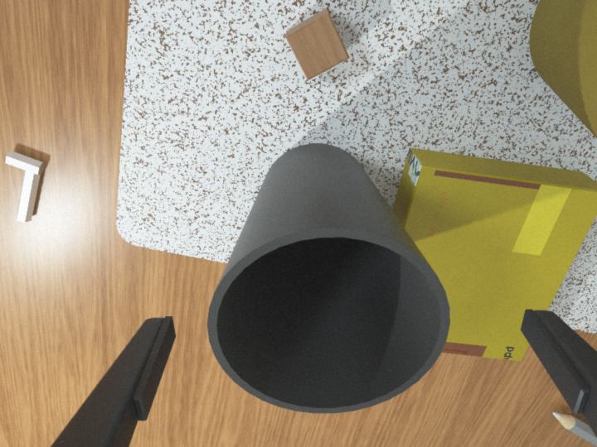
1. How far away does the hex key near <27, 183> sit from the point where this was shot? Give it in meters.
0.232m
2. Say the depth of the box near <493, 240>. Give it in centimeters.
22.8cm
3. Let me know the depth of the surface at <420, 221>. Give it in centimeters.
22.3cm
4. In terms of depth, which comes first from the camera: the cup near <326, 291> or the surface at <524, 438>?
The cup near <326, 291>
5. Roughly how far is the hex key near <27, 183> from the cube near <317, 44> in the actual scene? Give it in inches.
6.1in
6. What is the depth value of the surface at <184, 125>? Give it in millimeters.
224mm
